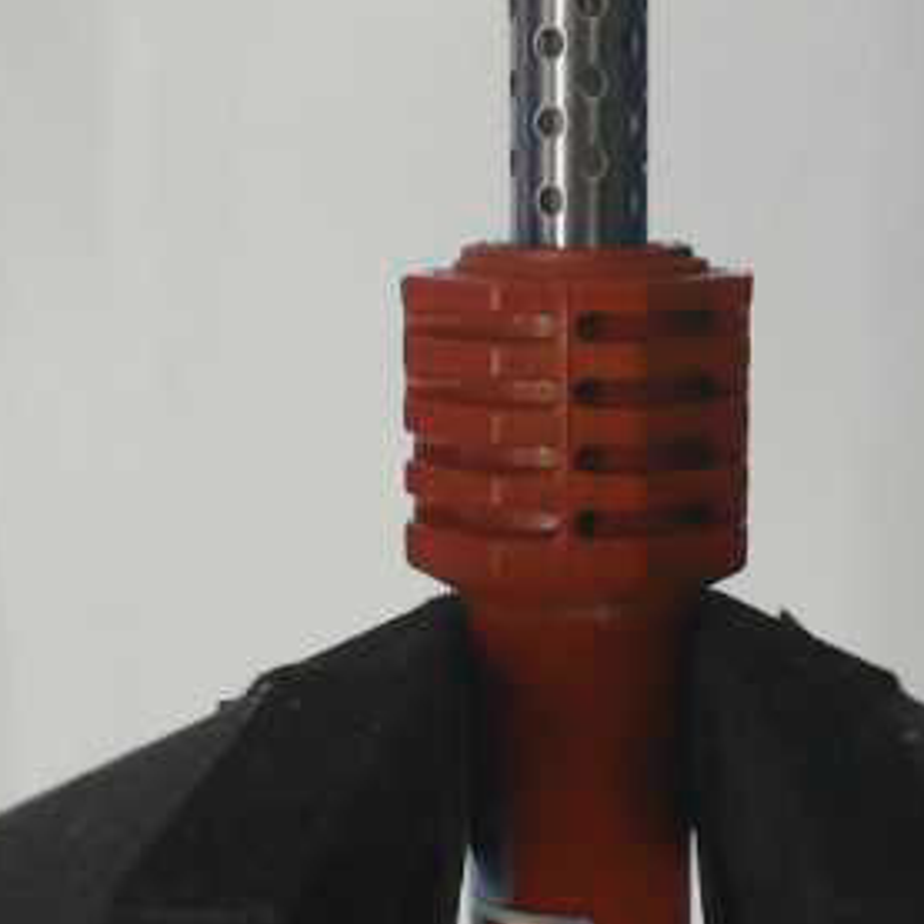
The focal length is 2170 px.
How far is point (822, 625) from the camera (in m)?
0.30
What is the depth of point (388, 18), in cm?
26.0
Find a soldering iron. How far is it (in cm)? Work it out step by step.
Pixel: (578, 828)
Opposite edges: (411, 508), (745, 508)
Apparent size = 745 - 411 = 334 px
Physical size: about 2.4 cm
Depth = focal length * physical size / apparent size = 2170 * 2.4 / 334 = 15.6 cm
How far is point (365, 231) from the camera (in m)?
0.27
